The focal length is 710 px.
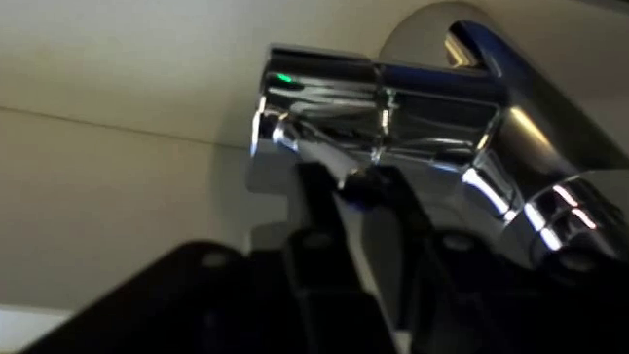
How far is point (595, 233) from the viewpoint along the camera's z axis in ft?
0.693

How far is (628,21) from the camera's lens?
0.320 metres

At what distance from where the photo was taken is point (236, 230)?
26.1 centimetres

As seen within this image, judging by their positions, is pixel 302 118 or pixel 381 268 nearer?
pixel 381 268

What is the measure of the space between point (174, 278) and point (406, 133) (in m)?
0.127

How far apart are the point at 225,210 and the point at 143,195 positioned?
0.104ft

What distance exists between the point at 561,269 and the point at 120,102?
0.194m

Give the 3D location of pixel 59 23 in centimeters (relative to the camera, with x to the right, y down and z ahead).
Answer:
(-9.3, -5.6, 24.8)

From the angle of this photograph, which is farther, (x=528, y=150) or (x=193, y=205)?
(x=193, y=205)

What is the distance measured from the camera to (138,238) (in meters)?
0.238

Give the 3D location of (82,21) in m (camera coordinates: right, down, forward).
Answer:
(-0.085, -0.057, 0.250)

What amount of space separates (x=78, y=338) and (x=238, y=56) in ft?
0.631

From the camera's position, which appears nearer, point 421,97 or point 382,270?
point 382,270

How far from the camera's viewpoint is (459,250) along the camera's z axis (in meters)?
0.132

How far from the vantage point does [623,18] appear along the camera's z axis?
31.8 centimetres

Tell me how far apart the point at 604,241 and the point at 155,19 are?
0.164 metres

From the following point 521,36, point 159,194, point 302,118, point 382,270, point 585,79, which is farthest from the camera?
point 585,79

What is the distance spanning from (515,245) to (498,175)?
0.070ft

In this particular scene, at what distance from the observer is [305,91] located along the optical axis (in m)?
0.215

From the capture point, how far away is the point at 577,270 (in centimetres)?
12.7

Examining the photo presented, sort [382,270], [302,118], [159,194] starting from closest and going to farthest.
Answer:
[382,270] < [302,118] < [159,194]

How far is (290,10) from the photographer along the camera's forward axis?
10.69 inches

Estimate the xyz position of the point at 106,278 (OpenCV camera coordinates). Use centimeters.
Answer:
(-6.5, 3.2, 21.8)
